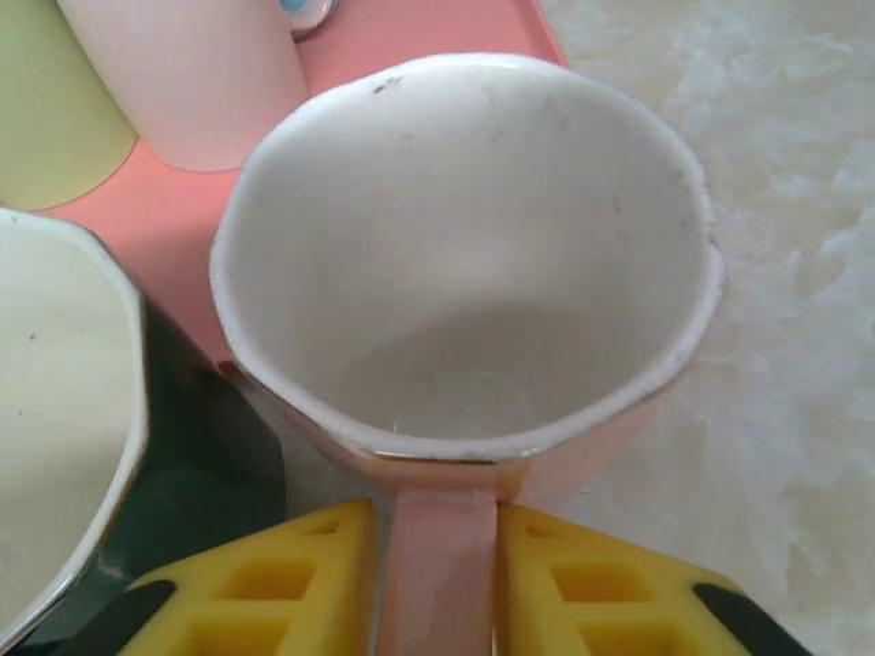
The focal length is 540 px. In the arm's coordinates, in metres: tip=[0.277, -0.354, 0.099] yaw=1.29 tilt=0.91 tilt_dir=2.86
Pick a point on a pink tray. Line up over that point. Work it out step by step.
Pink tray: pixel (156, 212)
Going straight down, the gripper lands at: (433, 528)
Gap right in the image ≈ -0.120 m
Gap up in the image ≈ 0.138 m
Image right, in the arm's axes = (cos(yaw), sin(yaw)) = (cos(1.29), sin(1.29)) = (0.277, 0.961)
Image up, in the arm's axes = (-sin(yaw), cos(yaw)) = (-0.961, 0.277)
Move = gap right × image right + gap up × image up = -0.120 × (0.277, 0.961) + 0.138 × (-0.961, 0.277) = (-0.166, -0.077) m
Goal = tip + move = (0.277, -0.354) + (-0.166, -0.077) = (0.111, -0.431) m
Length of the move = √((-0.166)² + (-0.077)²) = 0.183 m
Lined up before the move (within 0.02 m)? 0.183 ≥ 0.02, so no
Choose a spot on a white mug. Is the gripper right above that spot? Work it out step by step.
White mug: pixel (201, 74)
Going straight down, the gripper lands at: (433, 528)
Gap right in the image ≈ -0.087 m
Gap up in the image ≈ 0.164 m
Image right, in the arm's axes = (cos(yaw), sin(yaw)) = (cos(1.29), sin(1.29)) = (0.277, 0.961)
Image up, in the arm's axes = (-sin(yaw), cos(yaw)) = (-0.961, 0.277)
Move = gap right × image right + gap up × image up = -0.087 × (0.277, 0.961) + 0.164 × (-0.961, 0.277) = (-0.182, -0.038) m
Goal = tip + move = (0.277, -0.354) + (-0.182, -0.038) = (0.095, -0.392) m
Length of the move = √((-0.182)² + (-0.038)²) = 0.186 m
Lined up (within 0.02 m)? 0.186 ≥ 0.02, so no
